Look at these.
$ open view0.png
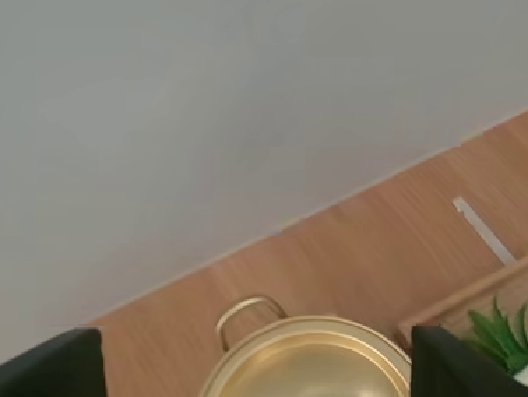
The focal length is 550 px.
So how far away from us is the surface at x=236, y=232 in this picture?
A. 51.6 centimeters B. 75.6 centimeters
A
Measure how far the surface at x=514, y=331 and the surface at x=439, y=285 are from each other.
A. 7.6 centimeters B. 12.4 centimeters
A
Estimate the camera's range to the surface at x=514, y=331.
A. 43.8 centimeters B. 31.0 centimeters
A
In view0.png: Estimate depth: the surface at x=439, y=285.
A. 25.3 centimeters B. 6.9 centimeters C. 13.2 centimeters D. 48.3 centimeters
D
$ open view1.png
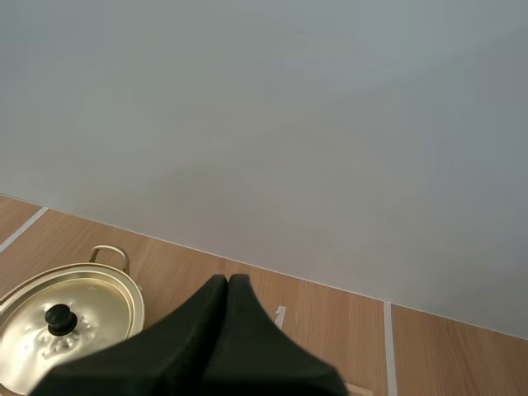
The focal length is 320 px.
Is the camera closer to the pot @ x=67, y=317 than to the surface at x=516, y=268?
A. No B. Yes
B
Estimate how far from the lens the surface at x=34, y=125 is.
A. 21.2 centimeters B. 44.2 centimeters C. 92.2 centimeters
B
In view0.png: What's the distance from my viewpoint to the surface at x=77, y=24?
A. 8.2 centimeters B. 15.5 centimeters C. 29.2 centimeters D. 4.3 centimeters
C
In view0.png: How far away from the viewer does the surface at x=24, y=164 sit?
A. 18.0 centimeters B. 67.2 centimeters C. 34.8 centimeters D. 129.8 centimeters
C
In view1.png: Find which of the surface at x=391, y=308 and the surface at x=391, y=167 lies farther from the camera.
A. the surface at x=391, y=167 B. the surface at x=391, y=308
B
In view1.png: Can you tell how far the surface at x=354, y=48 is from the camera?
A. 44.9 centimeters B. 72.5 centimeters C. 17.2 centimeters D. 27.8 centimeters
D
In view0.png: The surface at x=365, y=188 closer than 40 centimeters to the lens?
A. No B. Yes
A
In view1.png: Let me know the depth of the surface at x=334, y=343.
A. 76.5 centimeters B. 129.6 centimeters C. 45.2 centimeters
C
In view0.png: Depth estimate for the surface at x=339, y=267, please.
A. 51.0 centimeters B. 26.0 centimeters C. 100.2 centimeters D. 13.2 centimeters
A
